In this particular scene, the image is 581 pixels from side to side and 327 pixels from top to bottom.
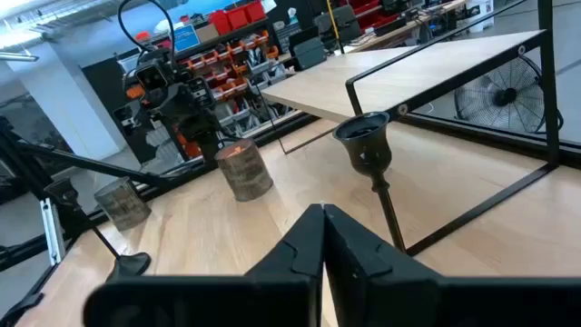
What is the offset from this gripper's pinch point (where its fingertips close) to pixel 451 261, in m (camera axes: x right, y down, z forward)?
(0.133, 0.067, 0.153)

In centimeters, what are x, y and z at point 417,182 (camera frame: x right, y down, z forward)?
(16.5, 2.1, 38.5)

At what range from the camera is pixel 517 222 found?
10.66 inches

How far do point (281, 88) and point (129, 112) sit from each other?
0.283m

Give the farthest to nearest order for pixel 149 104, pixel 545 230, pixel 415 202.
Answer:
pixel 149 104 > pixel 415 202 > pixel 545 230

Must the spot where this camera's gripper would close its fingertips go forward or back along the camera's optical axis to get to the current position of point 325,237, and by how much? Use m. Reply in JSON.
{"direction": "back", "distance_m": 0.026}

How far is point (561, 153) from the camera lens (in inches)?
12.34

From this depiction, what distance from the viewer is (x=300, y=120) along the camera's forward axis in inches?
30.88

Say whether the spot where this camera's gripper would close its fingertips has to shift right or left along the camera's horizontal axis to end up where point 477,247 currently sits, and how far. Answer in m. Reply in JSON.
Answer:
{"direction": "right", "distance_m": 0.158}

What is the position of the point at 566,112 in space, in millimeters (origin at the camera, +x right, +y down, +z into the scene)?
(1790, -351, 1895)

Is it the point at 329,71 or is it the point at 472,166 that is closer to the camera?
the point at 472,166

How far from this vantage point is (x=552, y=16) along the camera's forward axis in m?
0.259

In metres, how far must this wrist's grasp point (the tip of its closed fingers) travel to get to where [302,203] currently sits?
0.340

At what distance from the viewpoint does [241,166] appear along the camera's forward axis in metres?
0.494

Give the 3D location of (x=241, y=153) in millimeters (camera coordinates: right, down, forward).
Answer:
(-86, -20, 492)

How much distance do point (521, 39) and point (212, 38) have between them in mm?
2244

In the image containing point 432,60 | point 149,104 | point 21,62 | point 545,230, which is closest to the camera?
point 545,230

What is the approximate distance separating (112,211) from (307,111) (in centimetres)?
48.3

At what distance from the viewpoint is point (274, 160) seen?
0.648 meters

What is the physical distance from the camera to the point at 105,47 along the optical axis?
4285mm

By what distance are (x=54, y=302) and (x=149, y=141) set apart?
2.567 meters

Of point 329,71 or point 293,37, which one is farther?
point 293,37

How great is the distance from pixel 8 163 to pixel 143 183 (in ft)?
0.860

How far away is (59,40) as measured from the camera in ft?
13.404

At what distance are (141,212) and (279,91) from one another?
15.52 inches

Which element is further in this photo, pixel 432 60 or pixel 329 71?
pixel 329 71

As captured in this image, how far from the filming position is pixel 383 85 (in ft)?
0.973
